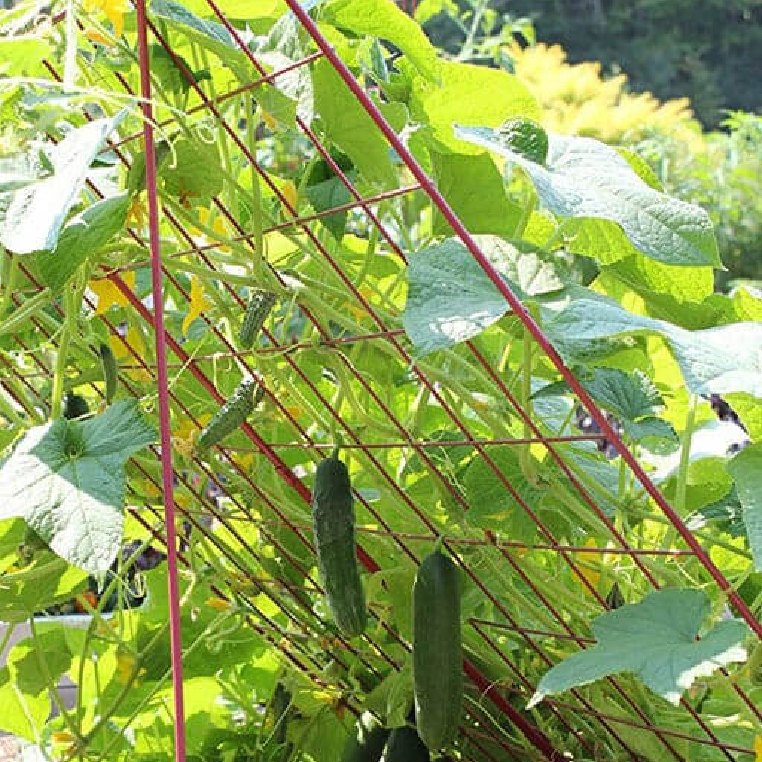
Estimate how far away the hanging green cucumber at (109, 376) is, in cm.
161.3
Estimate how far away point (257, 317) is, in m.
1.57
